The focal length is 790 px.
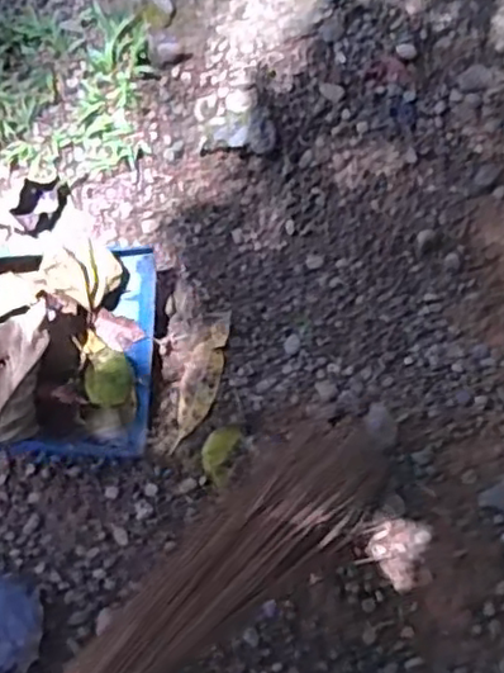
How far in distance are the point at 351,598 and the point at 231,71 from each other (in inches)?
29.03

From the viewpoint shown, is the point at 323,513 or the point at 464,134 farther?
the point at 464,134

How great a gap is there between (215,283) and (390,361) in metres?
0.266

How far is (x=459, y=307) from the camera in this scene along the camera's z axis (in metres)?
1.078

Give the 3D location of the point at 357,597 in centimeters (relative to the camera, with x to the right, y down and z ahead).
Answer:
(13.2, 32.2, 100.9)

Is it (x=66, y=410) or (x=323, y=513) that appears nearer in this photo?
(x=323, y=513)

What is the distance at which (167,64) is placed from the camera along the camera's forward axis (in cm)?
114.8

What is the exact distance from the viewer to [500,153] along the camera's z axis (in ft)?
3.543

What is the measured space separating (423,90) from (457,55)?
72 millimetres

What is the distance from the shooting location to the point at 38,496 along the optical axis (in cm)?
108.7

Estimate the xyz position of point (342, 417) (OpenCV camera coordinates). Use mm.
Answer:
(118, 104, 1044)

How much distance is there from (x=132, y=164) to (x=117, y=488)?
1.518 ft

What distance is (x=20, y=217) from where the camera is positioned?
3.698 ft

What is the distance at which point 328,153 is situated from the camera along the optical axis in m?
1.113

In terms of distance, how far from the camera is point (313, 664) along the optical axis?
3.285 ft

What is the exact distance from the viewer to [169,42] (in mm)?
1143

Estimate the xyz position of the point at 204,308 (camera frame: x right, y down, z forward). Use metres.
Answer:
(-0.066, -0.041, 1.106)

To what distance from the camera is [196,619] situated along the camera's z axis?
66.9 centimetres

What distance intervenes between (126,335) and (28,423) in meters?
0.165

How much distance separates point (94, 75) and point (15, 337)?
0.436 meters
